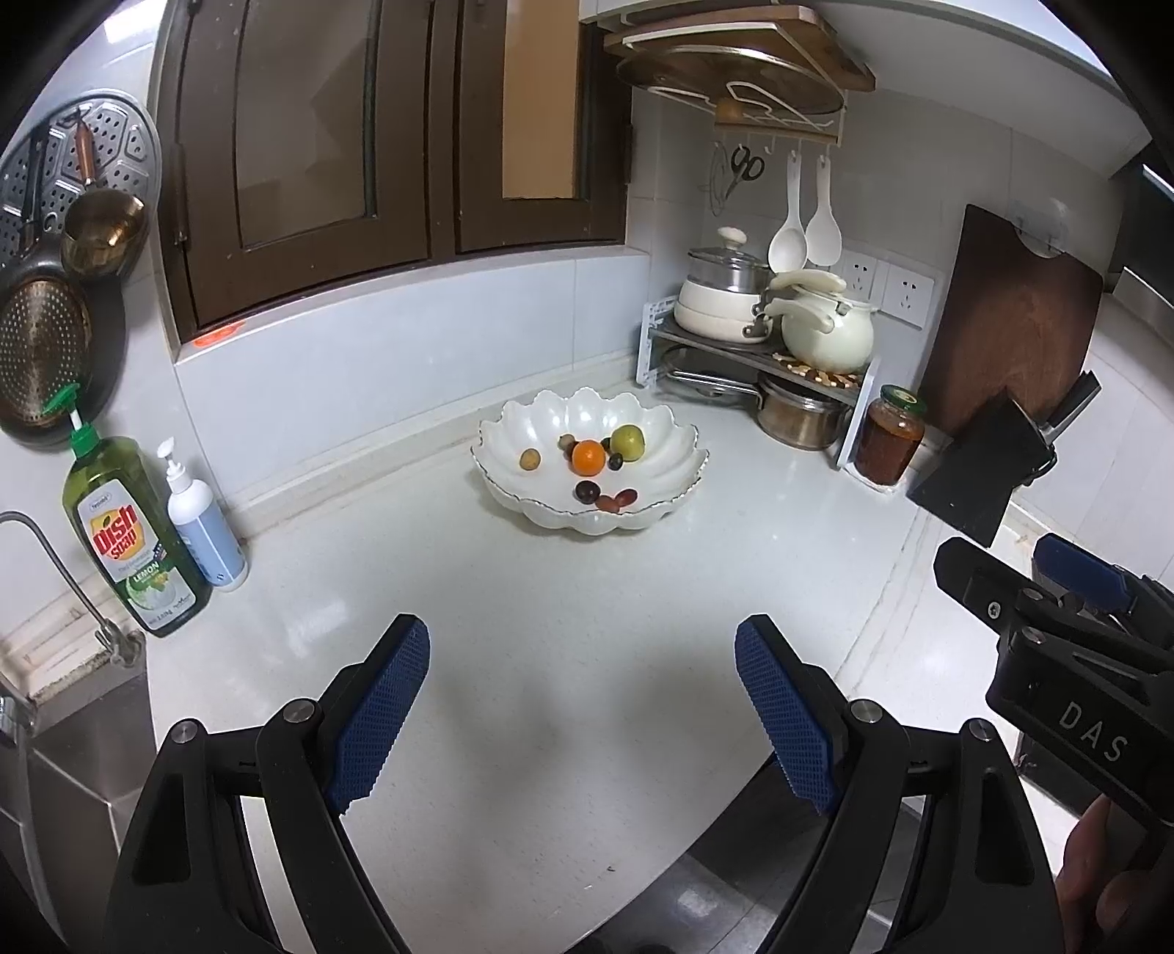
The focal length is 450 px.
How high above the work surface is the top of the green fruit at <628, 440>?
Its top is 5cm up.

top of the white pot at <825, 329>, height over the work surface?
It reaches 27cm.

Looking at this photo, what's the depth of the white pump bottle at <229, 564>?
It's 39cm away.

